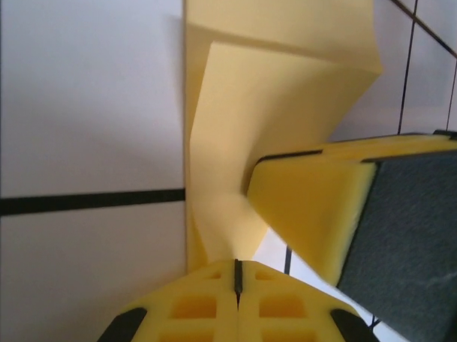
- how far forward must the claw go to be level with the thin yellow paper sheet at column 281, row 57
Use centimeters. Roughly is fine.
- About 4 cm.
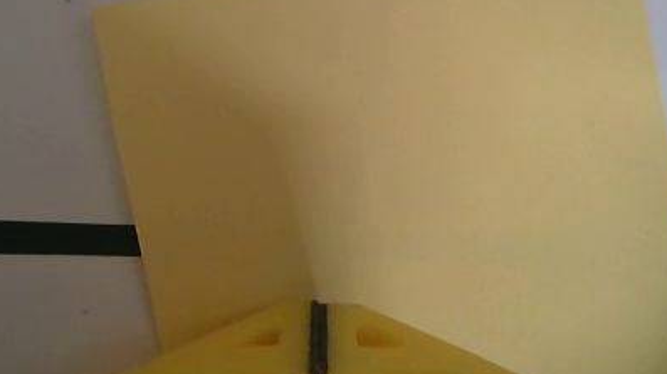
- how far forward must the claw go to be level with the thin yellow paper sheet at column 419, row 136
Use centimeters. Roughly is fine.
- About 2 cm.
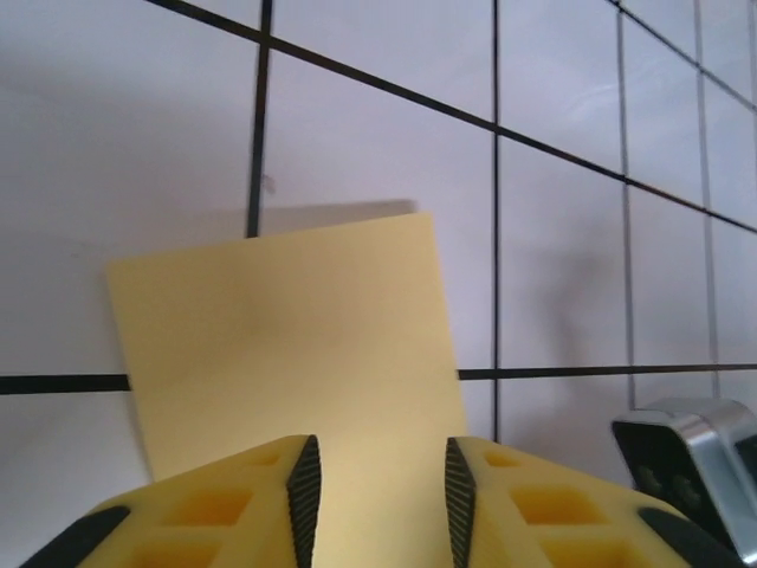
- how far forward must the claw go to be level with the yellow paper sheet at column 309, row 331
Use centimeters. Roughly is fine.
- About 5 cm.
